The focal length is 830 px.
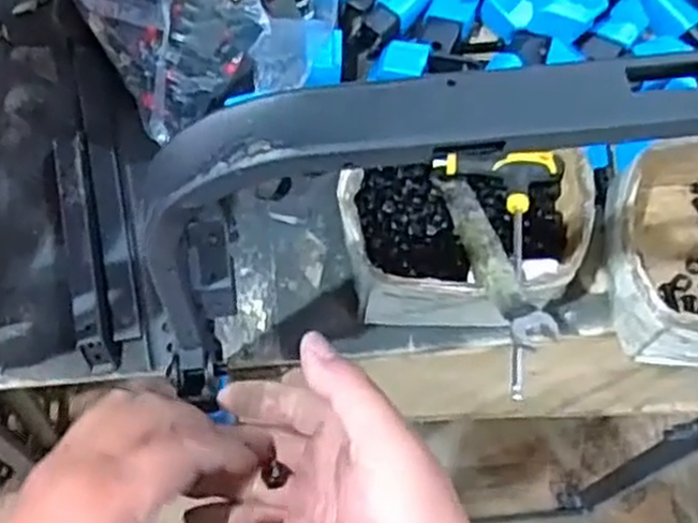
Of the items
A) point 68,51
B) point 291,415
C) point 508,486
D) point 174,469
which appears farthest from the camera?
point 508,486

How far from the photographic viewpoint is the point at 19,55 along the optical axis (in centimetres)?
64.0

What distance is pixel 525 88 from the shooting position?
31.0 cm

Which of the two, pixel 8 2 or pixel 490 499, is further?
pixel 490 499

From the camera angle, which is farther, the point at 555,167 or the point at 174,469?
the point at 555,167

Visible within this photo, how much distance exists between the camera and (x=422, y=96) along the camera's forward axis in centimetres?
31.0

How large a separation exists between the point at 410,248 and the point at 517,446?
78.3cm

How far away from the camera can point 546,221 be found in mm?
590

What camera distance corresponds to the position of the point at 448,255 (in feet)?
1.895

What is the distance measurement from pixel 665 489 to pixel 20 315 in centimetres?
106.3

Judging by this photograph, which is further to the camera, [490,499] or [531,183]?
[490,499]

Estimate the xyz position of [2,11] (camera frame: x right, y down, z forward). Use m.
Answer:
(-0.282, -0.204, 0.659)

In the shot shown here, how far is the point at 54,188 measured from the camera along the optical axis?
608 millimetres

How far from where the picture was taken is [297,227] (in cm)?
62.0

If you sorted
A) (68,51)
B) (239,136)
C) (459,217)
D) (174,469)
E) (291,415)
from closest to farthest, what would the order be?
(239,136) < (174,469) < (291,415) < (459,217) < (68,51)

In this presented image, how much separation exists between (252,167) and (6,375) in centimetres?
35.9

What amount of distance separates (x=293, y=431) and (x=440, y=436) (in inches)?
34.40

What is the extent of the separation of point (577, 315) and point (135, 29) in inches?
14.90

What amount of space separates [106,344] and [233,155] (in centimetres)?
31.4

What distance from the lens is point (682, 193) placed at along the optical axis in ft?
2.144

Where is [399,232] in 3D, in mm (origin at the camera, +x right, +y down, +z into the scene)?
(35, -21, 598)

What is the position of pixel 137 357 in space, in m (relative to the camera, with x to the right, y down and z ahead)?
(-0.151, 0.068, 0.582)

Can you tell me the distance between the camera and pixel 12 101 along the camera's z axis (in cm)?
63.1
